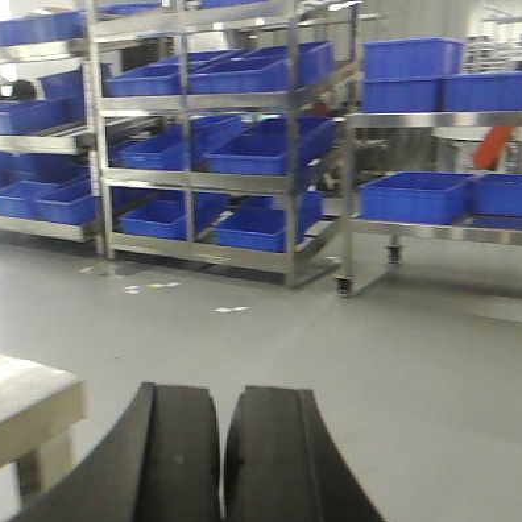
depth of the crate located at (x=426, y=58) = 8 feet
